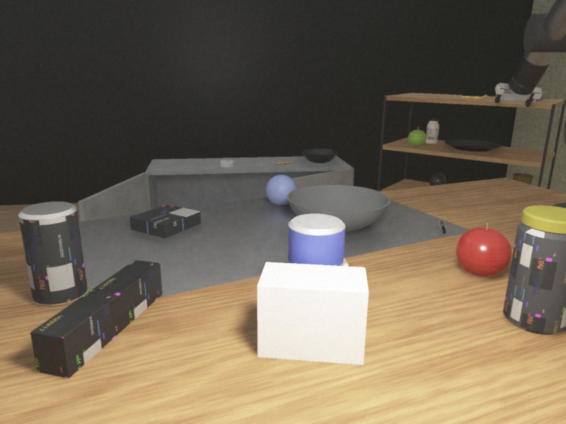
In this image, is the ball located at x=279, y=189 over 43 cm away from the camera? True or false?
true

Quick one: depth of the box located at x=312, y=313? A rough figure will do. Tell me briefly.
47 cm or so.

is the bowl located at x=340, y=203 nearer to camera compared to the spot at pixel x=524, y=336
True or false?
false

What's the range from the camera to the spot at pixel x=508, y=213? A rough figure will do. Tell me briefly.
I'd say 98 cm.

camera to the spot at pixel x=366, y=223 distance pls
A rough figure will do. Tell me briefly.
About 83 cm.

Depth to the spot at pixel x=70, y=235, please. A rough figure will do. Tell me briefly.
Its depth is about 58 cm.

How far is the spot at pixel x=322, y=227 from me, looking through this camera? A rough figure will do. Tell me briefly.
Depth: 52 cm.

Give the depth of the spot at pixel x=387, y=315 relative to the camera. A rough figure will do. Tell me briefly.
I'd say 58 cm.

